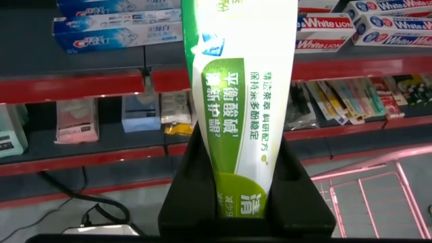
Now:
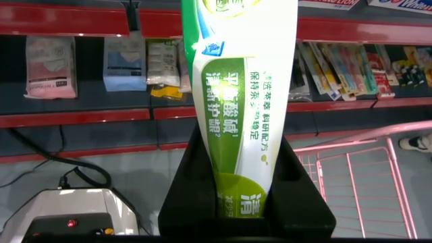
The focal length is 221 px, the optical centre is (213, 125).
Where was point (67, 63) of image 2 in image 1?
[90, 110]
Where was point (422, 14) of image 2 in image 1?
[409, 47]
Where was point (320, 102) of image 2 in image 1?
[328, 128]
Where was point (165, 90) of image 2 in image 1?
[178, 128]
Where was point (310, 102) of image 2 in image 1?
[318, 129]
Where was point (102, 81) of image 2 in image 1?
[121, 123]
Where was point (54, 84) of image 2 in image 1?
[79, 129]
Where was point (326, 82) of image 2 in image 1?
[331, 108]
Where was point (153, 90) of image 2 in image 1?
[167, 128]
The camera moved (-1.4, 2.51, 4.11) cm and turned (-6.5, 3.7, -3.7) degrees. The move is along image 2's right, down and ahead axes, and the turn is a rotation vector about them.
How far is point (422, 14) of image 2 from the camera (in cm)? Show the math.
Same point in image 1: (409, 47)
Lens distortion: too large to triangulate
Depth: about 40.8 cm
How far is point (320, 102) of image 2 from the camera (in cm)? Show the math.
Same point in image 1: (328, 128)
Lens distortion: small
With the camera's turn undone = (328, 128) rotated by (6.5, -3.7, 3.7) degrees = (311, 110)
Disparity in x = 311 - 320 = -9 px, too small to triangulate
Depth: about 80.7 cm
